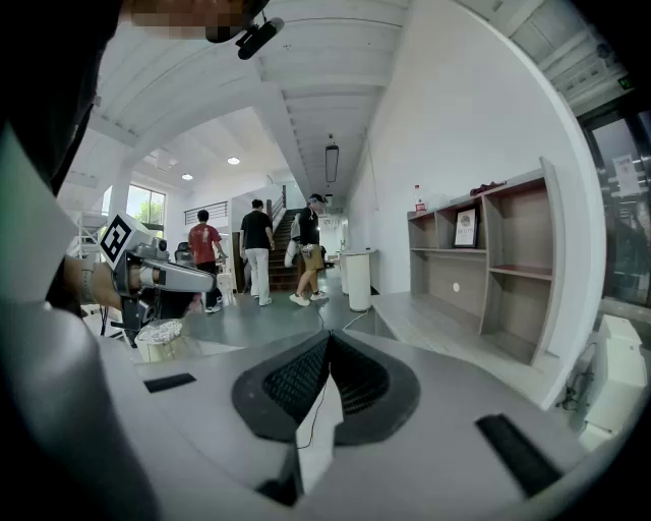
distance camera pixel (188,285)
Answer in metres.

approximately 0.159 m

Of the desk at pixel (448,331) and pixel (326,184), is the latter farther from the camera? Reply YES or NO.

YES

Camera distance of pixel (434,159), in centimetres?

approximately 77.3 cm

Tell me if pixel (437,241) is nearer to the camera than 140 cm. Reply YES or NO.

YES

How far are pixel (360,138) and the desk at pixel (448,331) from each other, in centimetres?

approximately 284.2 cm

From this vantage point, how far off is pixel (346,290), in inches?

approximately 101.1 in

